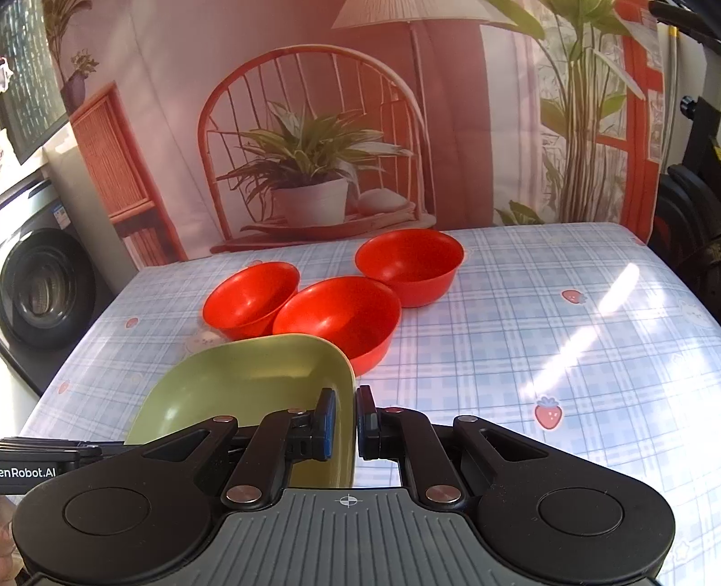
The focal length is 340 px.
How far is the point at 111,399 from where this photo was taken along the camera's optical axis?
1.066 ft

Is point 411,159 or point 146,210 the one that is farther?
point 146,210

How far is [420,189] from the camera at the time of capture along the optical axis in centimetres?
58.4

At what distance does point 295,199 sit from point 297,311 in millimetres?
336

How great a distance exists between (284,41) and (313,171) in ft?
0.790

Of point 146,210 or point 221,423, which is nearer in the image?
point 221,423

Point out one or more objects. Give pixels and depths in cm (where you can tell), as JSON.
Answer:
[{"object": "potted plant", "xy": [310, 179], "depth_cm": 57.6}, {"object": "washing machine", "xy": [38, 288]}, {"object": "blue checked cloth", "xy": [563, 317], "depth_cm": 31.0}]

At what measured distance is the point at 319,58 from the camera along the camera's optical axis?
0.439 m

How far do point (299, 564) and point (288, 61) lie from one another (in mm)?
587

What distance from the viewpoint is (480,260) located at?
41.5 cm

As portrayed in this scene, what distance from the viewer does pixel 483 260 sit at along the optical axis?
0.413 metres

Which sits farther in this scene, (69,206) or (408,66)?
(69,206)

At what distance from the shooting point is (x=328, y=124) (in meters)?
0.512

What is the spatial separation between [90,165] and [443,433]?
86.7 centimetres

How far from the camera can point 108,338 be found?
43.3cm

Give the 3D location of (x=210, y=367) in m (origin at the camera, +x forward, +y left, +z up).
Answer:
(0.187, 0.090, -0.044)

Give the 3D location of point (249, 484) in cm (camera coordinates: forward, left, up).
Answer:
(5.5, 2.1, -3.7)

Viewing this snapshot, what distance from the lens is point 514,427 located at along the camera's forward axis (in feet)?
0.757
